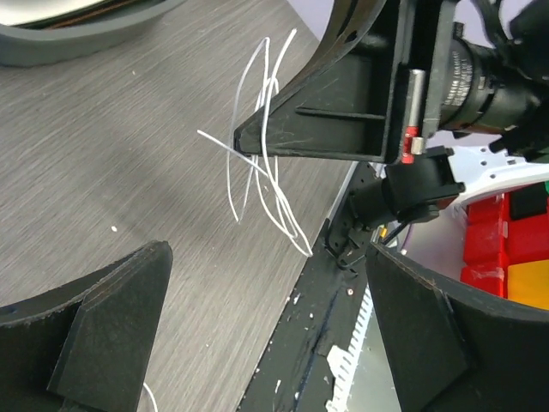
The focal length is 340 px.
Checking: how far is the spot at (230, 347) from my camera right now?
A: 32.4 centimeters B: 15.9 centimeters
A
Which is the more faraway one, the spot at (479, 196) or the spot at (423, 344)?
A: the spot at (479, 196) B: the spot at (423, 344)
A
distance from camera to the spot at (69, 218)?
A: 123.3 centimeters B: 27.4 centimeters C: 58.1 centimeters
B
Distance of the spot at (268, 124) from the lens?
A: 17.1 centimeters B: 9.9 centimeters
A
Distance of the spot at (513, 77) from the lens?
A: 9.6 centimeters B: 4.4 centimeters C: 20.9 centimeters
C
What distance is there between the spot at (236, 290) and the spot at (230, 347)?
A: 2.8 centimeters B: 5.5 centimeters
B
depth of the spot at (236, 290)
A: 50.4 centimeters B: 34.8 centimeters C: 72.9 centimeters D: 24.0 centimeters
B
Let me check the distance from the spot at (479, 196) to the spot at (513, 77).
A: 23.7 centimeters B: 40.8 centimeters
A
